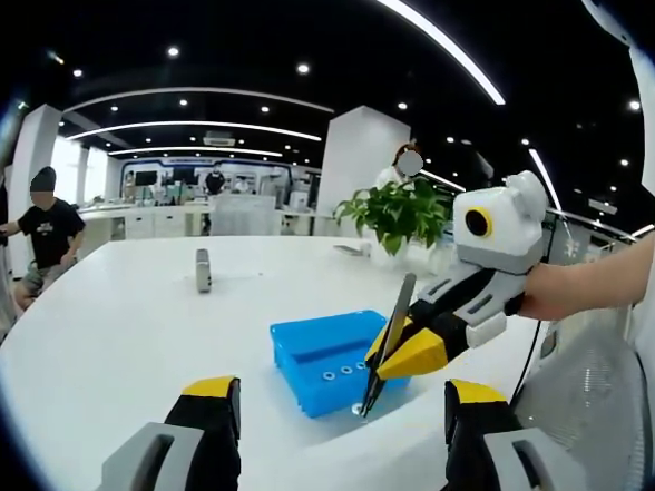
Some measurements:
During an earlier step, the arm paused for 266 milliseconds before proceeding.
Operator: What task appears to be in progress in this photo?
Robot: Handling small rings with tweezers
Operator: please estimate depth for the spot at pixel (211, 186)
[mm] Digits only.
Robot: 4486
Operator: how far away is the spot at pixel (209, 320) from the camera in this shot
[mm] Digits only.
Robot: 355
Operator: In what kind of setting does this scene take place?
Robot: The scene takes place in a bright, open indoor workspace resembling a laboratory or office.
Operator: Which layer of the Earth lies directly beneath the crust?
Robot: The mantle
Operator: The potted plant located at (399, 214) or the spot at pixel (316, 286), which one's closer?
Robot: spot at pixel (316, 286)
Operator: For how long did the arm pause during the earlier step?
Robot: 266 milliseconds
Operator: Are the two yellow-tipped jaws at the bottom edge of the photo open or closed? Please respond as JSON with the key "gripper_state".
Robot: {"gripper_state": "open"}
